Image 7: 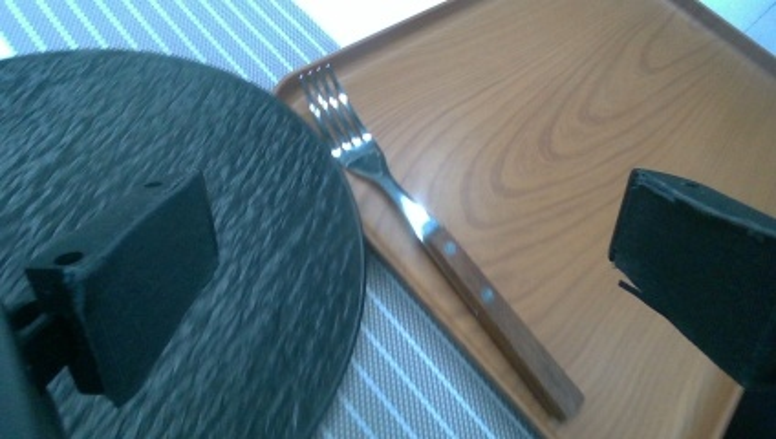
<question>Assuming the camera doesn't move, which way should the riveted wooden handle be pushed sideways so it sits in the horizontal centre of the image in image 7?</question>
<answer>Left.</answer>
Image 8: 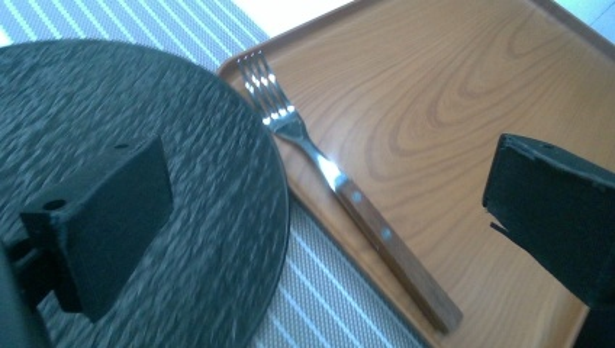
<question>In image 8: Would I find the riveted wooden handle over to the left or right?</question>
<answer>Right.</answer>
